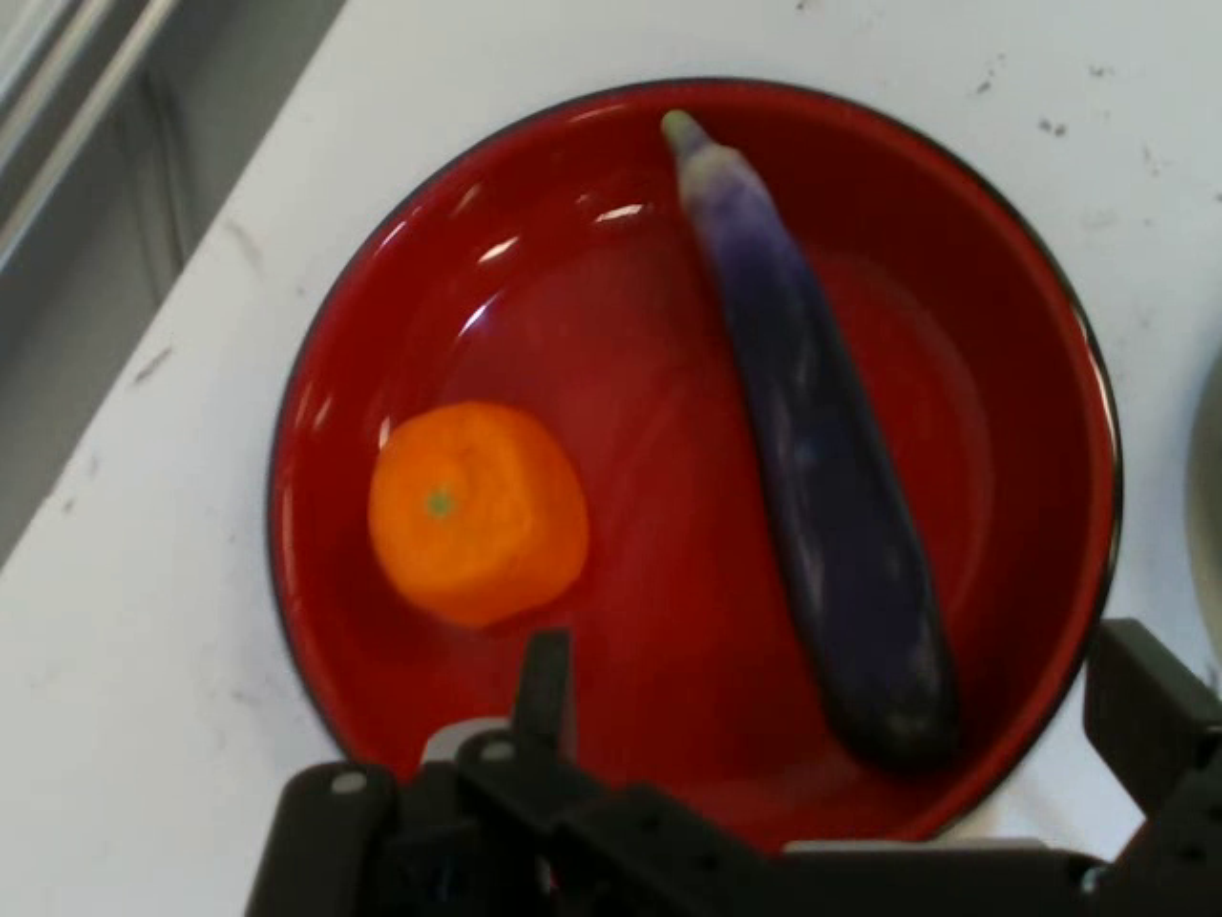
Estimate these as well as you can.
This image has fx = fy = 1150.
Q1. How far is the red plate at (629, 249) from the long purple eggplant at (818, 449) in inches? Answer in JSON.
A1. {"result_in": 4.3}

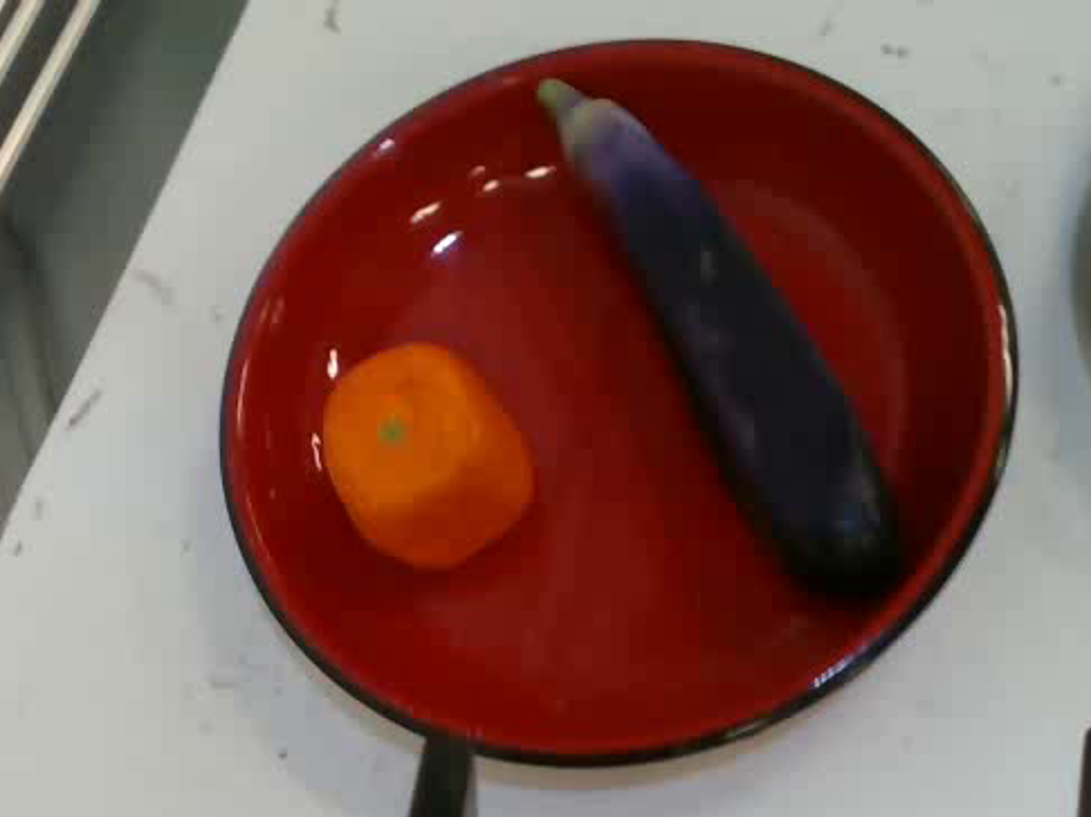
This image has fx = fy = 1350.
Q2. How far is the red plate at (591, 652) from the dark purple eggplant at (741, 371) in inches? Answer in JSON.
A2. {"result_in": 3.8}

